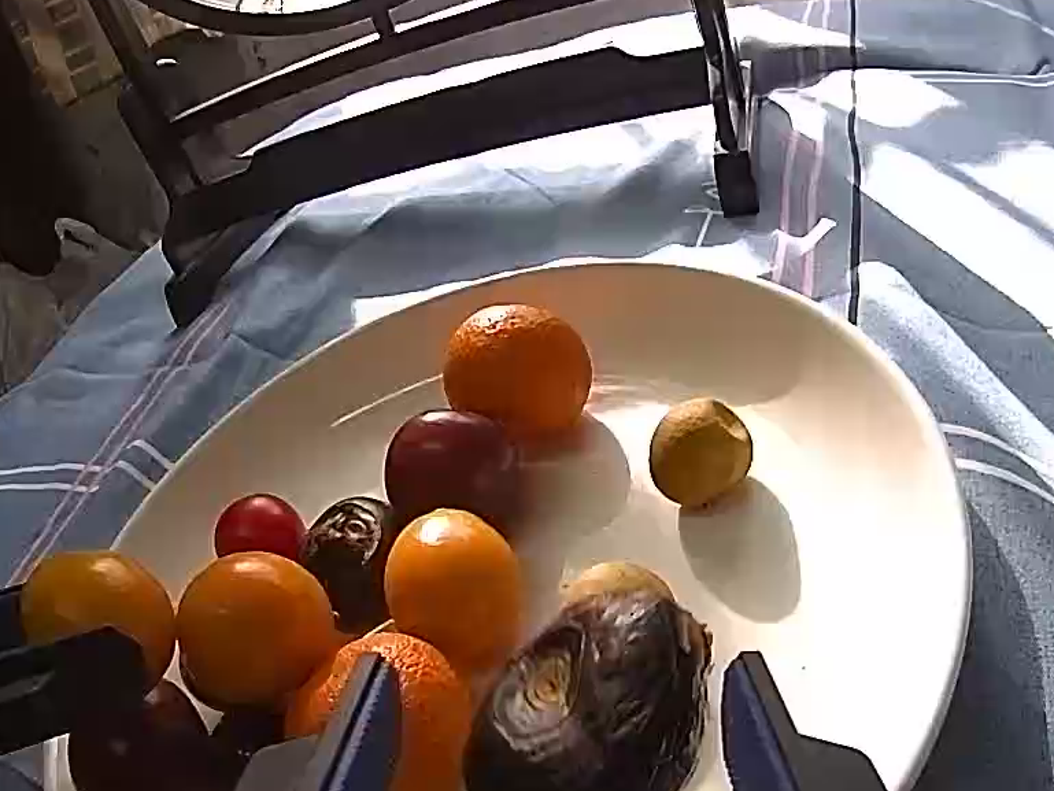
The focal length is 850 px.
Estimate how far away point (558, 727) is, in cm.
12.8
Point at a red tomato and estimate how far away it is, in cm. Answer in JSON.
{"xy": [258, 525], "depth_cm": 25.0}
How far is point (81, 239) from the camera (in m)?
1.141
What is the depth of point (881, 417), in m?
0.200
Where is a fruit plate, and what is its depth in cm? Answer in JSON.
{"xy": [829, 564], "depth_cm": 19.2}
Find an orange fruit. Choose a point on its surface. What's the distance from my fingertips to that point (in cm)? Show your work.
Where the fingertips would meet: at (572, 693), depth ≈ 12.9 cm
Orange fruit: at (517, 365), depth ≈ 24.5 cm
Forward = object depth − fingertip depth = 24.5 − 12.9 = 11.6 cm
Right of the fingertips ≈ -1.5 cm
Down from the fingertips ≈ -6.4 cm
Total distance = √(forward² + right² + down²) = √(11.6² + (-1.5)² + (-6.4)²) = 13.3 cm
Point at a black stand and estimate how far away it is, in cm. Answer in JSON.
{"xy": [601, 87], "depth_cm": 41.5}
